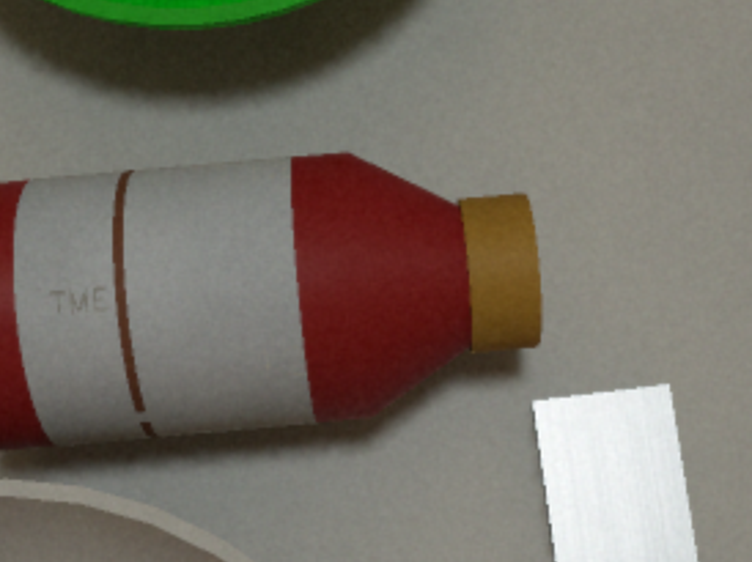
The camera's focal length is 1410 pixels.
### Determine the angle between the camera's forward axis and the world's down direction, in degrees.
13

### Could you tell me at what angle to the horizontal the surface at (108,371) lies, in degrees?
39

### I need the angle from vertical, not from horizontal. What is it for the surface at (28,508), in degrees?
21

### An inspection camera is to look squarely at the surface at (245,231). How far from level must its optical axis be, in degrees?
77

